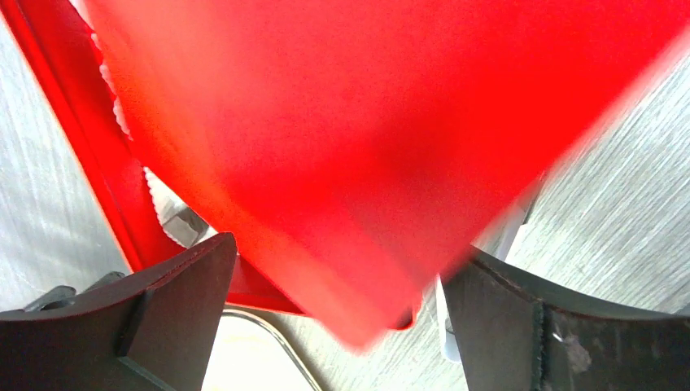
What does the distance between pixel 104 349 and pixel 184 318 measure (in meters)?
0.035

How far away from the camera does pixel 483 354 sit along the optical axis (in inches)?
4.10

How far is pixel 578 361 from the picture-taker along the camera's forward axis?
63mm

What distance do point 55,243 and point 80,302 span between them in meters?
0.382

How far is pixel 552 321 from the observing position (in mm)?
70

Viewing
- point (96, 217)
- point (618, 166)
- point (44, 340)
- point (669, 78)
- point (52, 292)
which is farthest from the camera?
point (96, 217)

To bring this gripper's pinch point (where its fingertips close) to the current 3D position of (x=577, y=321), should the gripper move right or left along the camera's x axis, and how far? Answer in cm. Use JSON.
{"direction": "right", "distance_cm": 4.6}

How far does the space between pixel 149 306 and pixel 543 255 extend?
22.3 cm

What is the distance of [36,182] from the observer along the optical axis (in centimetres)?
32.8

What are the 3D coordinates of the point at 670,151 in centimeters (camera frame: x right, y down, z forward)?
(16.5, -2.4, 17.4)

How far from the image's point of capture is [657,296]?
0.214m

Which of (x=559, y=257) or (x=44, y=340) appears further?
(x=559, y=257)

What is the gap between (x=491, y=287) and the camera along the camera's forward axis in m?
0.098

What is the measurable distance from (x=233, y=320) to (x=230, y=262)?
0.655 ft

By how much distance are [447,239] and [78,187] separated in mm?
343

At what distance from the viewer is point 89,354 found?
65 mm

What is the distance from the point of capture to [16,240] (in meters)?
0.389

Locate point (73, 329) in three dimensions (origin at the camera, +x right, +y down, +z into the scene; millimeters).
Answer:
(-47, 23, 61)

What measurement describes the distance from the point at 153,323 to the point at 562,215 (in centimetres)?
21.5

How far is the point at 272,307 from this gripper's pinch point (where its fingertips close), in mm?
100

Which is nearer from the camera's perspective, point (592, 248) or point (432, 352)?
point (592, 248)

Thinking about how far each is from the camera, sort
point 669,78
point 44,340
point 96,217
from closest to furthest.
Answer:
point 44,340 < point 669,78 < point 96,217

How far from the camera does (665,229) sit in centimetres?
19.3

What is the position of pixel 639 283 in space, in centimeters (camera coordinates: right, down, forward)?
(18.3, 5.1, 21.3)

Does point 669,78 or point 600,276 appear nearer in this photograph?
point 669,78

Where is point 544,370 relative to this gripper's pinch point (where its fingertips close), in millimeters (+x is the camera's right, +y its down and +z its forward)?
(46, 18, -76)

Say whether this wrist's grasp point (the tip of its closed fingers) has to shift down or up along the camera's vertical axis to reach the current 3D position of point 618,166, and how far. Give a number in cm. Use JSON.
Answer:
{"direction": "up", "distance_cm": 3.6}
